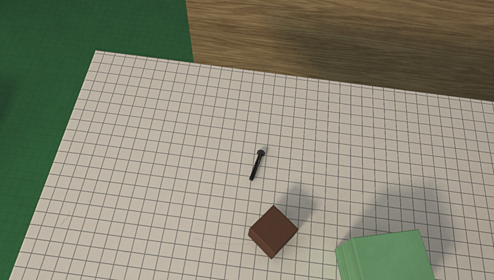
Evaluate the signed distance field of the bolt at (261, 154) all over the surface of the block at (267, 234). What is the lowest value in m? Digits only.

0.030

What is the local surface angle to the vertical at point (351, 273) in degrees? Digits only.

0

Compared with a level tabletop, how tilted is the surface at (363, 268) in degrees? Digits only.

1

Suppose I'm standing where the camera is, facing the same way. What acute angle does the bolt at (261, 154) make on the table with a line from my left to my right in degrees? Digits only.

70

